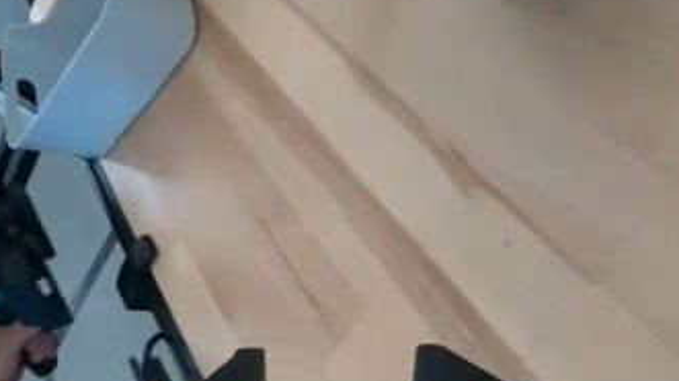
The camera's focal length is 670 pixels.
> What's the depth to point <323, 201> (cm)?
39.6 cm, roughly.
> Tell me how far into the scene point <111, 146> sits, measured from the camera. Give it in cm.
Roughly 58.2 cm.
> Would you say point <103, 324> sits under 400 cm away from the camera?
Yep.
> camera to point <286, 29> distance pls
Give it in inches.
Close to 17.7 in.
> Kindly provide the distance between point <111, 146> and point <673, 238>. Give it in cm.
~46.3 cm
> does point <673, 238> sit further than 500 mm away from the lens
Nope.
